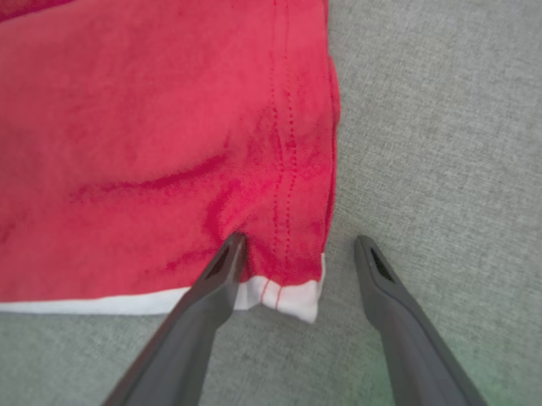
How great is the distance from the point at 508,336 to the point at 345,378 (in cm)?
5.0

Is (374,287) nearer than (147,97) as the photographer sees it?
Yes

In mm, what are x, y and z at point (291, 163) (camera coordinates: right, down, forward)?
(7, -13, 92)

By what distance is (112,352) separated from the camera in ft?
0.317

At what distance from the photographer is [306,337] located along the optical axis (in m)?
0.085

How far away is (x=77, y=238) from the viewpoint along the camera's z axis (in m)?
0.104

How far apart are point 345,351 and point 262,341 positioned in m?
0.026

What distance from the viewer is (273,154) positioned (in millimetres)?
94

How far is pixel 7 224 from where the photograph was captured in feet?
0.358

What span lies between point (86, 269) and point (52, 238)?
18mm

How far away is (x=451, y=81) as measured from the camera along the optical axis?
96 mm

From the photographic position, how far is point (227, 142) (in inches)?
3.75

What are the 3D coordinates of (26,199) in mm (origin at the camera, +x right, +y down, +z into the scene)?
(-90, -1, 109)

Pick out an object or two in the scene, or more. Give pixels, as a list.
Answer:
- shorts [111,141]

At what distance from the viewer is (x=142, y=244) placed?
0.099m

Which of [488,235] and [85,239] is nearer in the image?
[488,235]

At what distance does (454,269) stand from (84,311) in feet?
0.403
